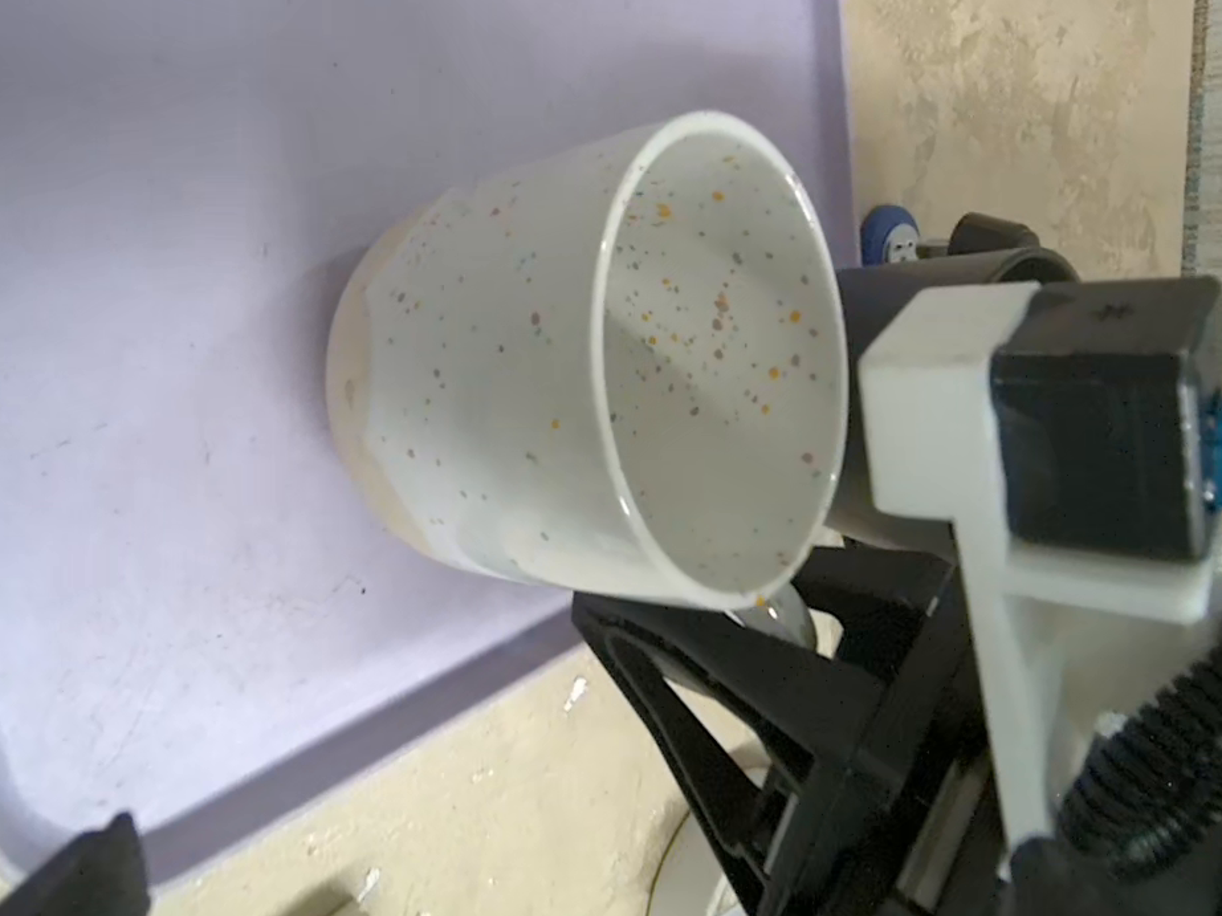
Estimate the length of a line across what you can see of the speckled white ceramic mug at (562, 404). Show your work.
Actual size ≈ 11.2 cm
Edge pixels: (349, 467), (840, 324)
Apparent size = √((840 − 349)² + (467 − 324)²) = 511 px
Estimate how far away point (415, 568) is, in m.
0.247
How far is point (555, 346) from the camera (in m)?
0.152
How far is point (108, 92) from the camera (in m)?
0.191
